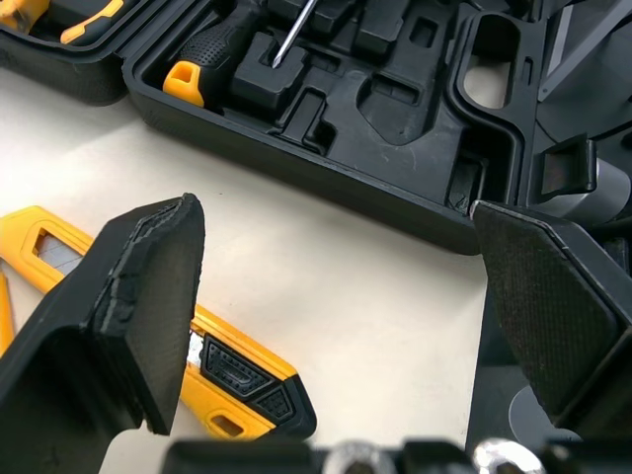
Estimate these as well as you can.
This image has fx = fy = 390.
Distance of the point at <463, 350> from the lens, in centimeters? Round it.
~16 cm.

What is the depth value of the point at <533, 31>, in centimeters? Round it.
~24 cm.

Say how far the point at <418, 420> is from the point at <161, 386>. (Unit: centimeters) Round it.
~11 cm.

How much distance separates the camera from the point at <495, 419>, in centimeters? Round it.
~15 cm.

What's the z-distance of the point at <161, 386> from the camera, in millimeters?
~67 mm.

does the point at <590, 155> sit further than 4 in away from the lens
Yes.

